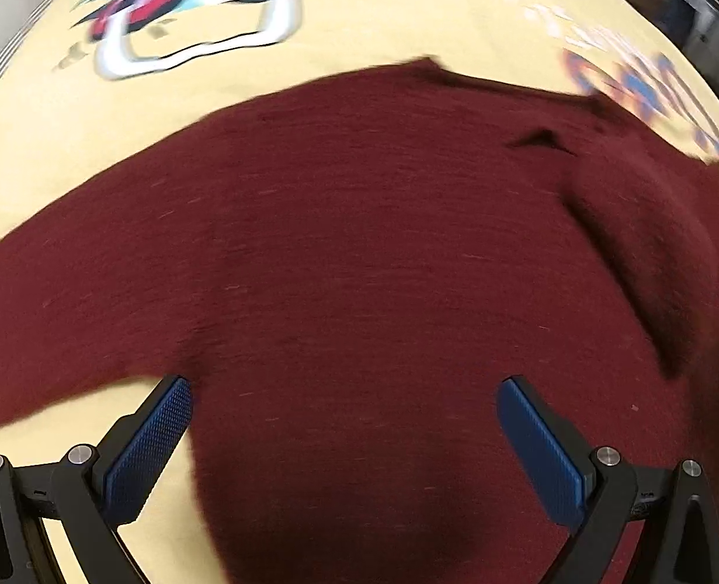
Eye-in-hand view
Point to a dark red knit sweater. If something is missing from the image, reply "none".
(340,252)

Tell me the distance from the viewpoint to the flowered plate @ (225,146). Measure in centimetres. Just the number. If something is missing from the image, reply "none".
none

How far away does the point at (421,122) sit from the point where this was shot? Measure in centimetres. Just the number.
22.8

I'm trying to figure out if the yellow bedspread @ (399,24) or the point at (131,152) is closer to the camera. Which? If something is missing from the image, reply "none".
point at (131,152)

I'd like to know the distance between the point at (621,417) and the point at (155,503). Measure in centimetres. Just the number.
29.7

